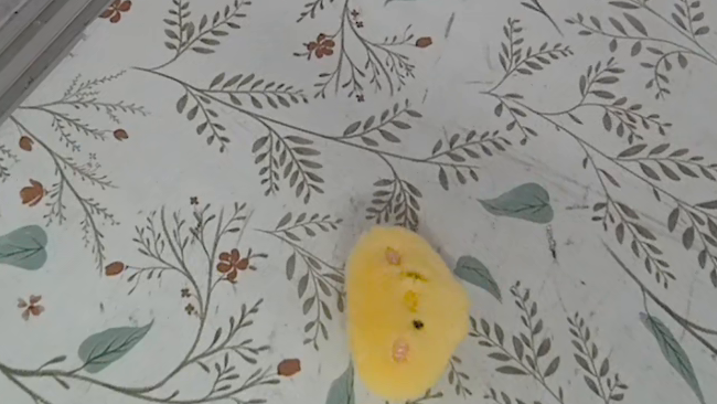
Q1. Quick one: is the small yellow toy at (405, 295) under 2 centimeters wide?
A1. no

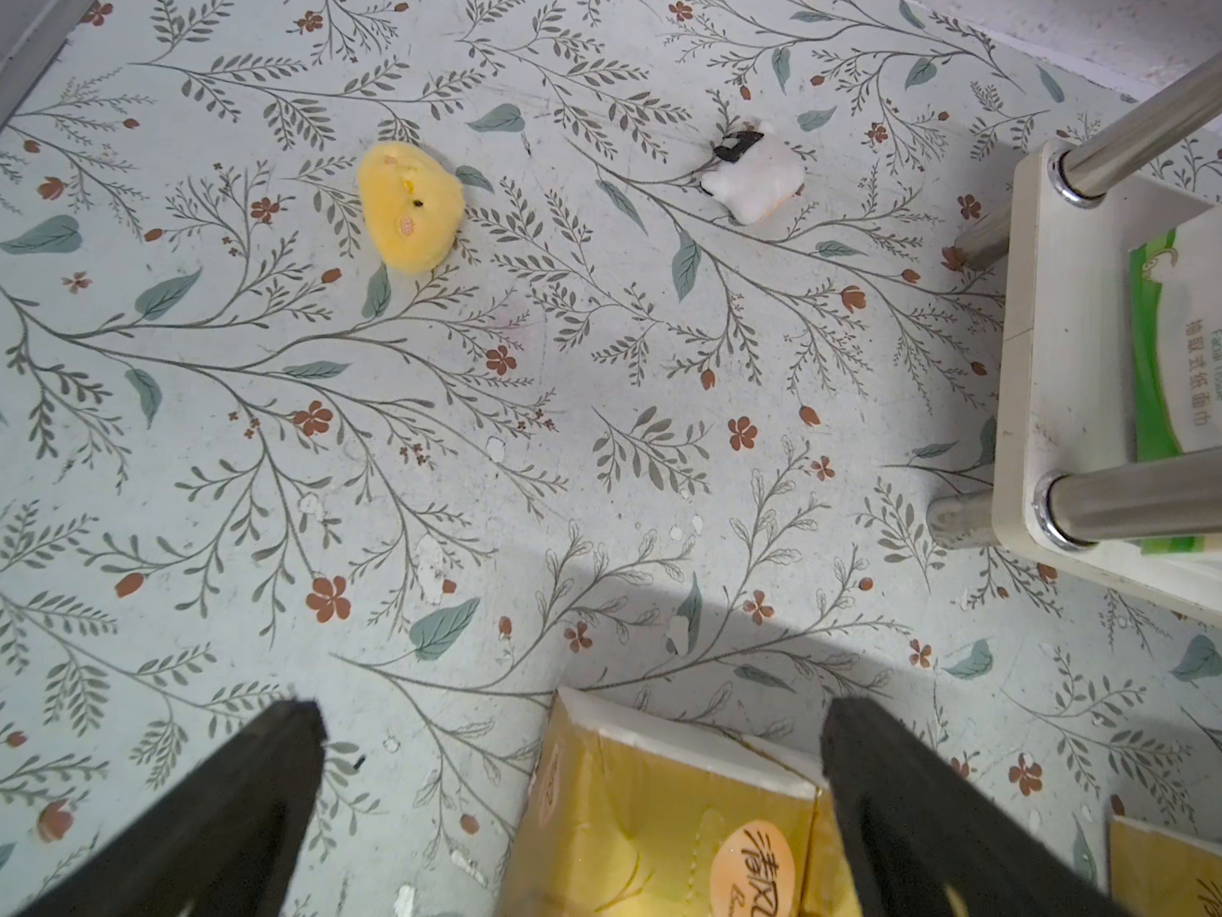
Q2. Quick one: is the small white toy at (756, 175) under 3.2 centimeters wide?
A2. no

